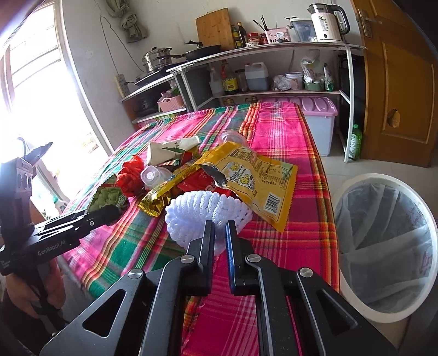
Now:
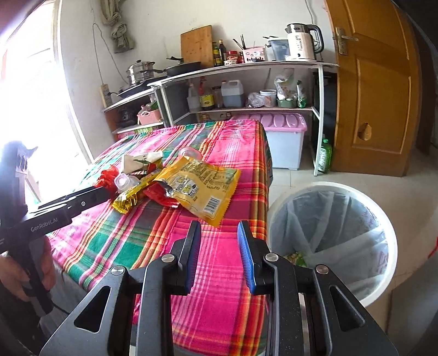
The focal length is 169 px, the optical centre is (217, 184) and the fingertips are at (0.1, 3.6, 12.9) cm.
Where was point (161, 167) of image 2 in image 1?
[198, 156]
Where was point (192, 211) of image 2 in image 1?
[254, 210]
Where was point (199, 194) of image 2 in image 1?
[257, 189]
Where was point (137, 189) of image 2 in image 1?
[170, 185]
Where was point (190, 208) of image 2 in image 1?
[251, 205]
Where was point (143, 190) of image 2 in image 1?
[178, 185]
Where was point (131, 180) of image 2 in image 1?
[162, 174]
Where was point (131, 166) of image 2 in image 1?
[160, 156]
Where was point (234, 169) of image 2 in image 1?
[288, 163]
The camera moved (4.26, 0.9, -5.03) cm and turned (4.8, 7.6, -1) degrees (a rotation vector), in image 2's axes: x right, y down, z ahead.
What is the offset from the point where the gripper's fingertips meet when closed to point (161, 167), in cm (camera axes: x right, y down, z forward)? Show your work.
Match in image 1: (198, 156)
Lens distortion: too large to triangulate
Depth by eye ≈ 31.3 cm
Right of the camera ≈ -10.8 cm
Down from the camera ≈ -3.2 cm
Offset = (right, down, depth) − fingertips = (-10.8, -3.2, 31.3) − (0.1, 3.6, 12.9) = (-10.9, -6.8, 18.4) cm
Would the fingertips close on that exact spot? no
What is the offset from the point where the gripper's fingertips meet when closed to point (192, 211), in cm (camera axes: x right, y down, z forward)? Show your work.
Match in image 1: (254, 210)
Lens distortion: small
Without the rotation = (254, 210) rotated by (-4.8, -7.6, 1) degrees = (231, 225)
Parallax in x = 231 − 192 = 39 px
Pixels from centre = 231 − 217 = 14 px
Depth = (focal length × move right − pixels from centre × move ahead) / parallax = (169 × 4.26 − 14 × (-5.03)) / 39 = (719.94 − (-70.42)) / 39 = 790.36 / 39 = 20.3 cm
Right of the camera ≈ -3.2 cm
Down from the camera ≈ 3.3 cm
Offset = (right, down, depth) − fingertips = (-3.2, 3.3, 20.3) − (0.1, 3.6, 12.9) = (-3.3, -0.3, 7.4) cm
Would the fingertips close on that exact spot? no
